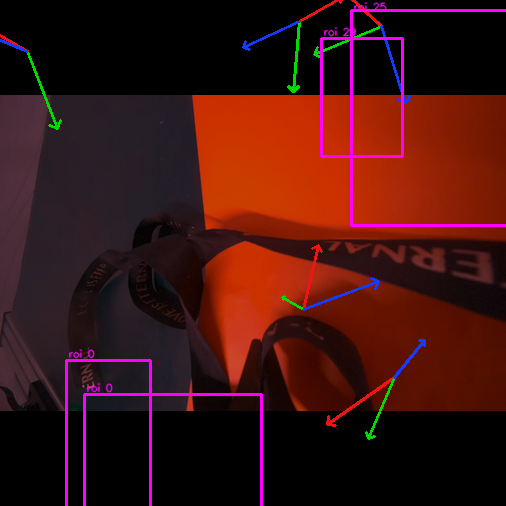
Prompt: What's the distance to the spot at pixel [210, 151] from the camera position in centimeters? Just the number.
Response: 13.3

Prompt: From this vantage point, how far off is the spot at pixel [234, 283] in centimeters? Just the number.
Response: 12.8

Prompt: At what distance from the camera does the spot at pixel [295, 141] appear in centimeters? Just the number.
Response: 11.0

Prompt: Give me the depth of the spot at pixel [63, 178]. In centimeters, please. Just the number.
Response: 31.6

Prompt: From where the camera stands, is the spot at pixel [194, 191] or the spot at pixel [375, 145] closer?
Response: spot at pixel [375, 145]

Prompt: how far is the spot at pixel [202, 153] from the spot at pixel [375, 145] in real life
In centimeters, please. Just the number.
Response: 11.5

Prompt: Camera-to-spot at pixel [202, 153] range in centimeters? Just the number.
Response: 13.7

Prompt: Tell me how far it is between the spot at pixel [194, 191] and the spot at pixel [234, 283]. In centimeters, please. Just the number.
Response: 9.8

